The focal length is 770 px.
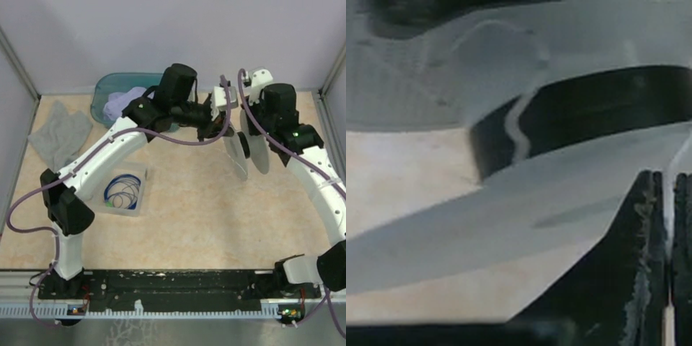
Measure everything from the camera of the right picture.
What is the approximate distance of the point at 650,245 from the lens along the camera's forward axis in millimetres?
108

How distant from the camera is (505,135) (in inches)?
9.08

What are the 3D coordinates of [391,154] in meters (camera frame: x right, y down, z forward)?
(-0.077, -0.013, 0.502)

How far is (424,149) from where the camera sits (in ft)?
1.631

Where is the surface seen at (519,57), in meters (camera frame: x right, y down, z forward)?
(0.001, -0.033, 0.221)

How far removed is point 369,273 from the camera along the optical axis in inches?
8.12

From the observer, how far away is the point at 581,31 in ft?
0.699

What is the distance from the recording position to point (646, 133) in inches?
8.15

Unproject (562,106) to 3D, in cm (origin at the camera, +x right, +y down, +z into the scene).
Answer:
(1.3, -1.9, 21.7)

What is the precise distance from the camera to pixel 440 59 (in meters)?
0.236

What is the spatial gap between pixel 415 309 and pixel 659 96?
11.56 inches

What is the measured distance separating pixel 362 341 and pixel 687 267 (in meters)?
0.068

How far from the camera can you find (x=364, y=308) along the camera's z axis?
0.486 metres

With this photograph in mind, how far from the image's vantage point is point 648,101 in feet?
0.708
